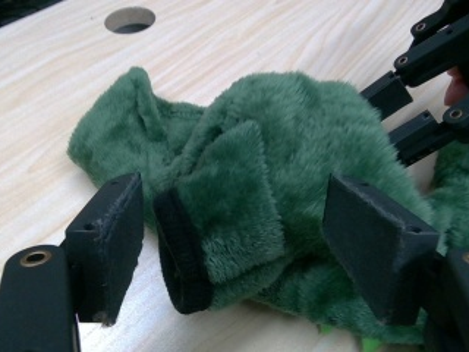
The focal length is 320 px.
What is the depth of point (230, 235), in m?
0.114
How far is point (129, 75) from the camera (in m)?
0.204
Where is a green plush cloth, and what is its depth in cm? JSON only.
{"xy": [242, 156], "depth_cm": 11.3}
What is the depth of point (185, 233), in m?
0.113
